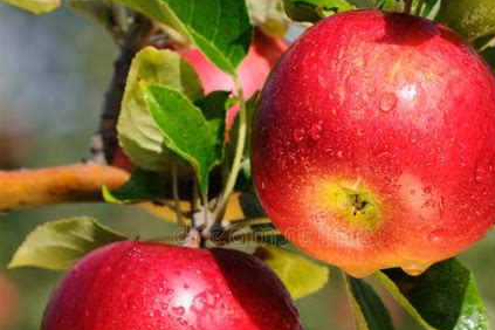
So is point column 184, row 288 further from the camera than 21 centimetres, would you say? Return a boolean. True
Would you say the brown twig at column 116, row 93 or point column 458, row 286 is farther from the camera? The brown twig at column 116, row 93.
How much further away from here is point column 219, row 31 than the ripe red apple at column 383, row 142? 7.7 centimetres.
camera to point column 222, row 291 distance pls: 47.4 centimetres.
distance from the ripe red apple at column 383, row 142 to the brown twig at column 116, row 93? 16.3 centimetres.
